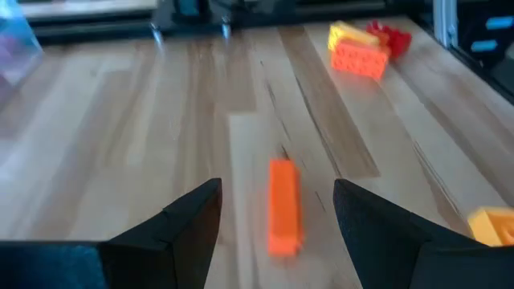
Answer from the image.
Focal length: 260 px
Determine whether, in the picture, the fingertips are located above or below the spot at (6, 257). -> above
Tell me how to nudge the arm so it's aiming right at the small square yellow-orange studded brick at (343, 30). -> 10.0 centimetres to the right, then 8.3 centimetres up
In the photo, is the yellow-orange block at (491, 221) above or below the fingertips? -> below
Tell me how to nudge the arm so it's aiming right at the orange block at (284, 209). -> 0.7 centimetres to the right, then 4.7 centimetres down
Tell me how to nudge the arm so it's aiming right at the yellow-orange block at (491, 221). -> 15.1 centimetres to the right, then 5.4 centimetres down
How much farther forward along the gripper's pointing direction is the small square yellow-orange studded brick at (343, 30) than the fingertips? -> 27.8 centimetres
